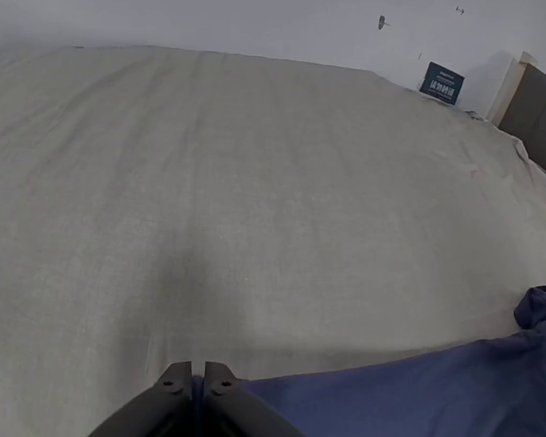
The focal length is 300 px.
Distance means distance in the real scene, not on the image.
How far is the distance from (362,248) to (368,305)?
0.217ft

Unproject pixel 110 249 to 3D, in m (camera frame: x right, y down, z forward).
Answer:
(-0.134, 0.026, 0.226)

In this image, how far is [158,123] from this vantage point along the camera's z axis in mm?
376

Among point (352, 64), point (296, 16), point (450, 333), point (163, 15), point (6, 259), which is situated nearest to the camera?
point (6, 259)

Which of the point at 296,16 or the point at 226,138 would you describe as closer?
the point at 226,138

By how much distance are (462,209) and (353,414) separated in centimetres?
37.8

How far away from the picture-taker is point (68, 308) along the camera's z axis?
18.1 centimetres

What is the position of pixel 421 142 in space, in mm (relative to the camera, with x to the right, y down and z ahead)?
(302, -150, 561)

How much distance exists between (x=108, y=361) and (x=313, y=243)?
8.18 inches

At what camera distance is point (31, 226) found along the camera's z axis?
8.48 inches

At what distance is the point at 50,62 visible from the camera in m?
0.501

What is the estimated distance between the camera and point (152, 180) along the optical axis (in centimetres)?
29.5

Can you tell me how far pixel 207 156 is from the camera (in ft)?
1.133

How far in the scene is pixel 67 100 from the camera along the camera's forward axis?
38.2 cm

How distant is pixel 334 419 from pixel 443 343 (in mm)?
148

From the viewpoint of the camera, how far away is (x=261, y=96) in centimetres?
51.3

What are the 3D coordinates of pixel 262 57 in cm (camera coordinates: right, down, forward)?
(-1.0, -42.2, 73.2)

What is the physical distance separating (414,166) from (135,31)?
0.773 m

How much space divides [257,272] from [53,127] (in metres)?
0.338

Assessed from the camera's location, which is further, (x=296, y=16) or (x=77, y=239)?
(x=296, y=16)

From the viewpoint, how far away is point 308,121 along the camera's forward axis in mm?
480

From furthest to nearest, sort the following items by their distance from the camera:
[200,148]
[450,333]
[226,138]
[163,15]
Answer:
[163,15]
[226,138]
[200,148]
[450,333]
